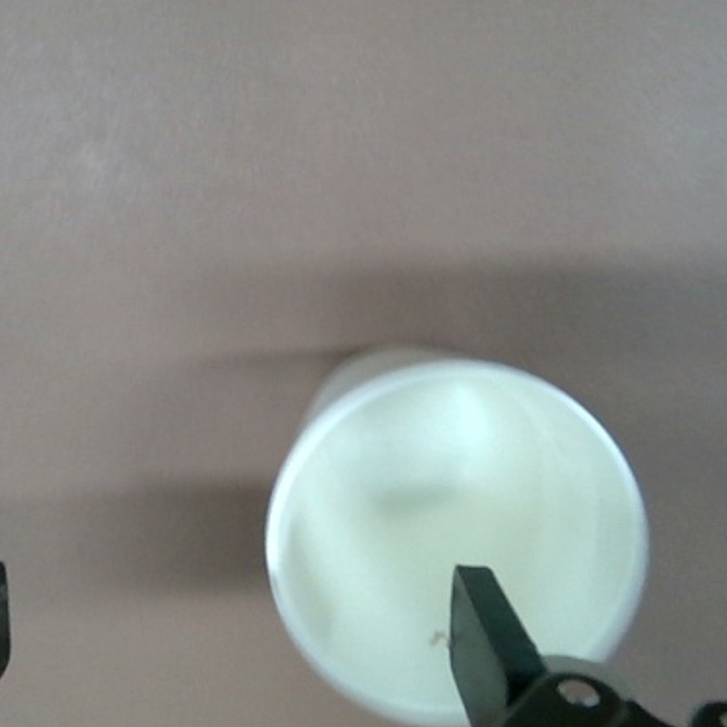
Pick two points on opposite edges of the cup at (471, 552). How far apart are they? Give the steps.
Real span ≈ 8.0 cm
Opposite edges: (283, 465), (627, 624)
Apparent span = sqrt((627 - 283)^2 + (624 - 465)^2) = 379 px
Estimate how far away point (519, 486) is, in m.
0.221
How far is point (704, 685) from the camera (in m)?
0.242
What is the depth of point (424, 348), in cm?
22.6
